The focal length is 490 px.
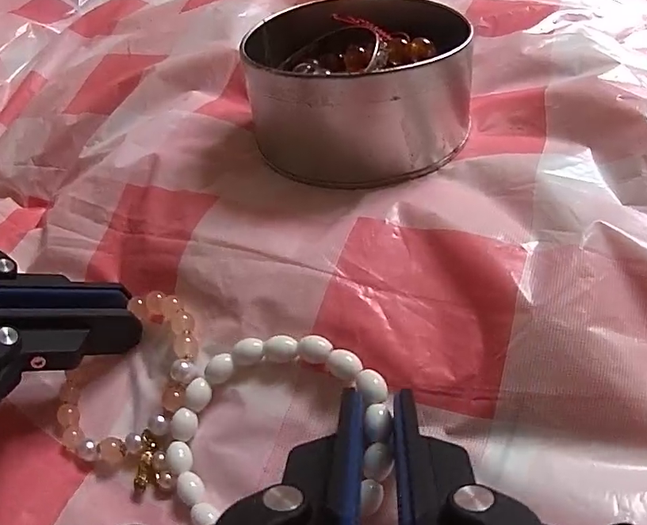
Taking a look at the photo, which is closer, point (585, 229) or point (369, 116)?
point (585, 229)

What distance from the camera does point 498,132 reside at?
190 millimetres

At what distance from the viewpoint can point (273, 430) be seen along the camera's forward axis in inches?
5.04

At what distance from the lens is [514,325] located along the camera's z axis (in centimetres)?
12.1

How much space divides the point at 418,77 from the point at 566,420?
119 millimetres

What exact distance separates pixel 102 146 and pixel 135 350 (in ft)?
0.422

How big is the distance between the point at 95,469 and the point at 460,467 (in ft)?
0.371

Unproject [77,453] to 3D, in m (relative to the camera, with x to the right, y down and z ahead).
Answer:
(-0.083, 0.061, 0.137)

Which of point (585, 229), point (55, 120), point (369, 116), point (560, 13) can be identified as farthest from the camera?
point (55, 120)

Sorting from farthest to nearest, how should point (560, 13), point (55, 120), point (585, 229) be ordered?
1. point (55, 120)
2. point (560, 13)
3. point (585, 229)

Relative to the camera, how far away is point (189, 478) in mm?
123

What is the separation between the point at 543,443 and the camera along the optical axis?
104 mm

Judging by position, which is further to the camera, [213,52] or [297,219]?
[213,52]

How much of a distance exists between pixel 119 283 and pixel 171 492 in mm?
77

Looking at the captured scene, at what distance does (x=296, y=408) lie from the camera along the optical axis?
130 millimetres

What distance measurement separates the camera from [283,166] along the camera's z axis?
0.643ft

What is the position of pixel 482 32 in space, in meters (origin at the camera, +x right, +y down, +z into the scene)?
(0.085, -0.130, 0.241)

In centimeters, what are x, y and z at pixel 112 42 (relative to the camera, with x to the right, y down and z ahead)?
(-16.2, -16.5, 31.7)

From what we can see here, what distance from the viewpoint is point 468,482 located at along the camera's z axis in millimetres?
83

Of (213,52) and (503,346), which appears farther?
(213,52)

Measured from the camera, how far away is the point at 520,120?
0.620ft

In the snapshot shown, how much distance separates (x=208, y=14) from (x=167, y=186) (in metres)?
0.160

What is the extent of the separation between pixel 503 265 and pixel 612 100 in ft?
0.325
